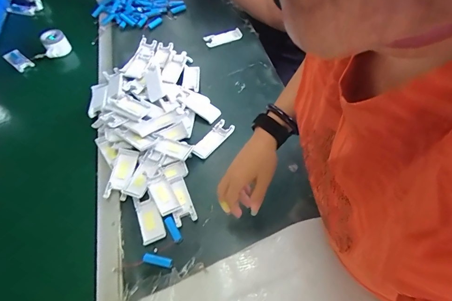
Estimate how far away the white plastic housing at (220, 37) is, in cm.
88.6
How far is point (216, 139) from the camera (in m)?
0.658
